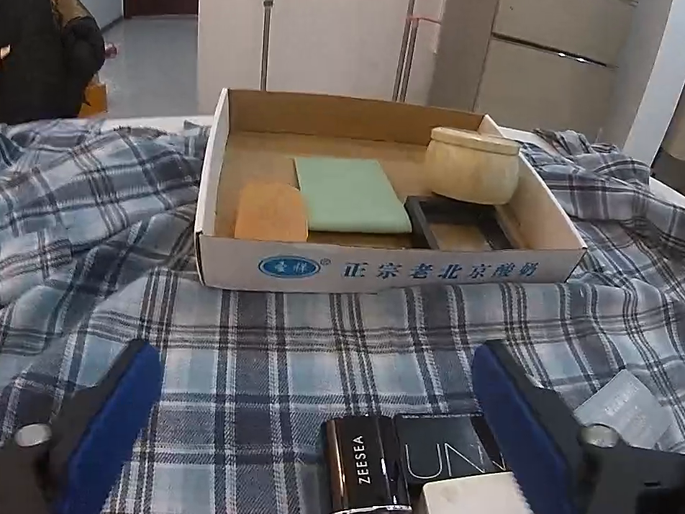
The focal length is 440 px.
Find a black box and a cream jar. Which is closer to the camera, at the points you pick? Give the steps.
Black box: at (449, 450), depth ≈ 15.9 cm
Cream jar: at (470, 168), depth ≈ 29.1 cm
Depths: 15.9 < 29.1
Closer: black box
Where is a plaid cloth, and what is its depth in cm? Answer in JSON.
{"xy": [245, 348], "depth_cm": 21.6}
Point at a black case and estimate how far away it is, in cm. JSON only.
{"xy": [366, 472], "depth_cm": 14.0}
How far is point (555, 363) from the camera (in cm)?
22.1
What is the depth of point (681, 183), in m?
2.003
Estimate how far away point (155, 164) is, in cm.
30.8
